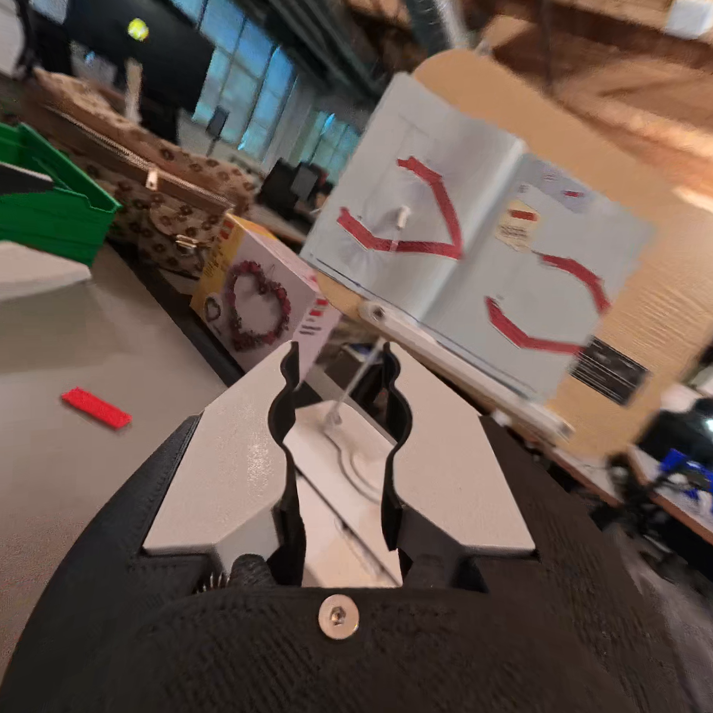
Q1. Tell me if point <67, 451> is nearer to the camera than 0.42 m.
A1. yes

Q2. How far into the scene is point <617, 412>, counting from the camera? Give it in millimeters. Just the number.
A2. 328

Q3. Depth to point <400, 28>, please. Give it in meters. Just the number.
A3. 4.953

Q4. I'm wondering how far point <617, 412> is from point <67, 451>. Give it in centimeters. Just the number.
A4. 44.9

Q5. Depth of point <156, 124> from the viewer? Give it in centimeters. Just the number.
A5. 199.2

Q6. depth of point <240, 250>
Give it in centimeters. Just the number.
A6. 42.6

